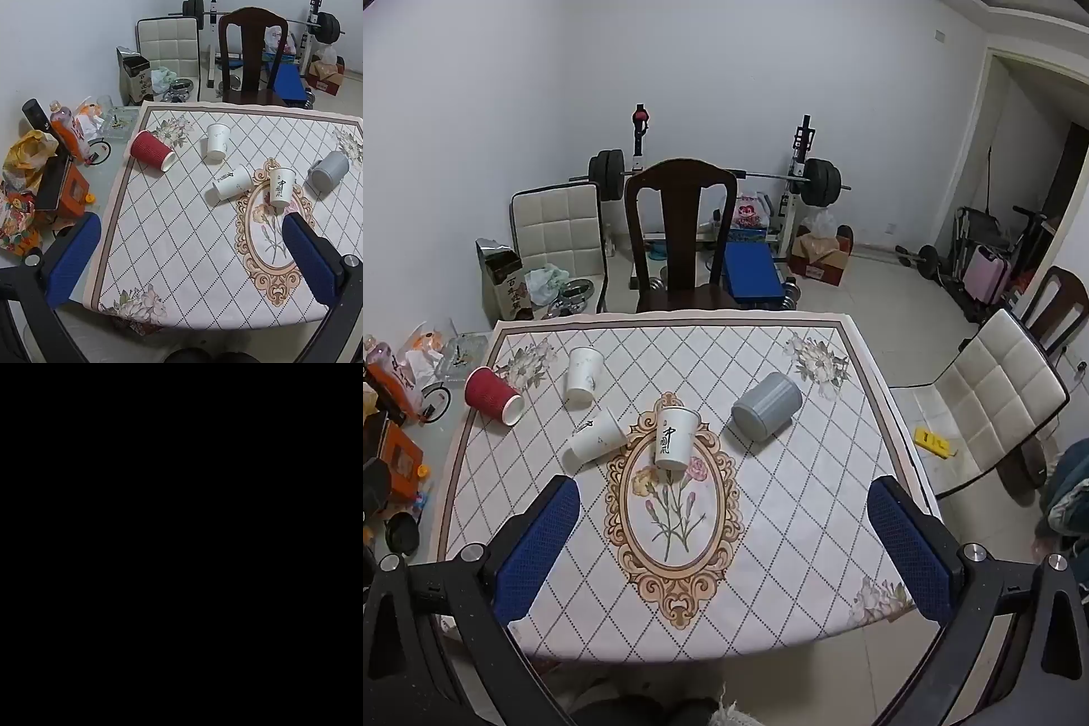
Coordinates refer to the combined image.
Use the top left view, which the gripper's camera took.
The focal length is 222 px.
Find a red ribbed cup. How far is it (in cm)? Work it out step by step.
Position in the image: (151, 151)
Edges: (144, 164), (160, 141)
Span in pixels = √((160 − 144)² + (164 − 141)²) = 28 px
True span ≈ 7.8 cm
Distance = focal length × true span ÷ span in pixels = 222 × 7.8 ÷ 28 = 61.8 cm
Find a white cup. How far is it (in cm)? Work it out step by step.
Position in the image: (217, 141)
Edges: (217, 163), (218, 123)
Span in pixels = √((218 − 217)² + (163 − 123)²) = 40 px
True span ≈ 11.5 cm
Distance = focal length × true span ÷ span in pixels = 222 × 11.5 ÷ 40 = 63.8 cm
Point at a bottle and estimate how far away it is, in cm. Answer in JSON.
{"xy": [69, 131], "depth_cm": 56.0}
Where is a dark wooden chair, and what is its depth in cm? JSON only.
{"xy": [251, 56], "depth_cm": 120.8}
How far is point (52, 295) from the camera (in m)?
0.060
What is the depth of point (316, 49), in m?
1.870
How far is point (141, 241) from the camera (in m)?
0.496
